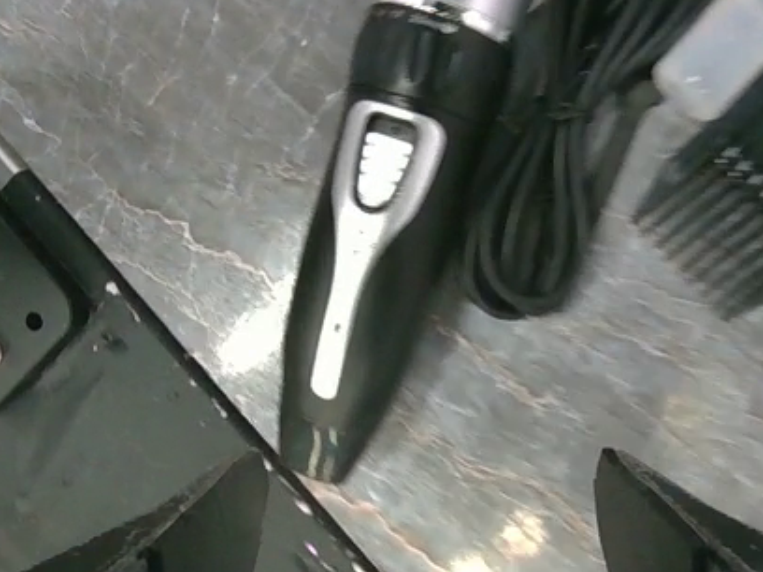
On which side of the small bottle @ (745, 28), left or right as the camera sees it, should a brace go so it doesn't tip when the gripper pulls it sideways? left
A hand sweeping in sideways from the right side of the frame would come level with which one first, the small bottle @ (745, 28) or the hair clipper? the small bottle
